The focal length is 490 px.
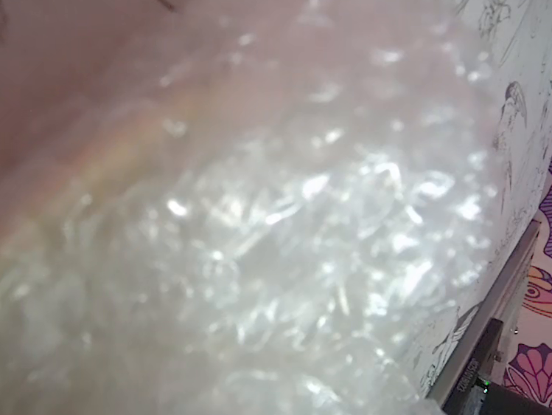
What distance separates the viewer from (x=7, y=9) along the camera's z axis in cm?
5.0

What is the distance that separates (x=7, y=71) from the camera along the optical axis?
51mm

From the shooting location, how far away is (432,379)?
1.094 ft

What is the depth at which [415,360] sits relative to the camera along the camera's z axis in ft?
0.880

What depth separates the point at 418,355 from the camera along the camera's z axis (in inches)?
10.81

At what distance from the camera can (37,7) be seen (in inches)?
2.06
